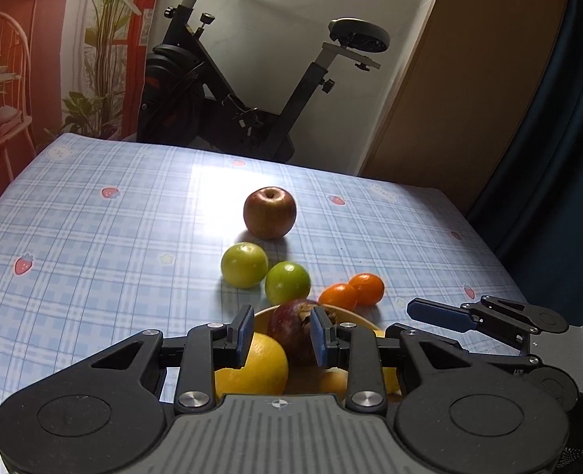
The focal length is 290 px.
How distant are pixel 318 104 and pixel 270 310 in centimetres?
119.0

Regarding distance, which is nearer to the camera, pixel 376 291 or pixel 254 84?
pixel 376 291

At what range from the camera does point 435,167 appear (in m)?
0.665

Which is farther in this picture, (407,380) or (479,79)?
(479,79)

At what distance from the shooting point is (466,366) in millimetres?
66

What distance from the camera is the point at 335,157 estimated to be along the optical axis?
1377 millimetres

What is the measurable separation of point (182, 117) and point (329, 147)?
0.683 m

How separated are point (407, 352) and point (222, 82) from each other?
111.1 cm

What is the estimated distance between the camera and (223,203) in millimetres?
396

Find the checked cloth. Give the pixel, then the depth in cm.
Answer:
[90,251], 26.9 cm

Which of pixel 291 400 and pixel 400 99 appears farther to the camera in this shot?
pixel 400 99

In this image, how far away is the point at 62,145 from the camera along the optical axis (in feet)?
1.288

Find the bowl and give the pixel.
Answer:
(351, 317)

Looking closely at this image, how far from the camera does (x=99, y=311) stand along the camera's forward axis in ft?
0.746

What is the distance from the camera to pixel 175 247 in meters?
0.314

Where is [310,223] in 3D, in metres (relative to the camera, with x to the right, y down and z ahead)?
(0.027, -0.019, 0.420)

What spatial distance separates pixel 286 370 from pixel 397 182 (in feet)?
2.082

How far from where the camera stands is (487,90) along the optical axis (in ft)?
1.683

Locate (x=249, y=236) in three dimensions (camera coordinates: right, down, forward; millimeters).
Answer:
(-53, -1, 364)
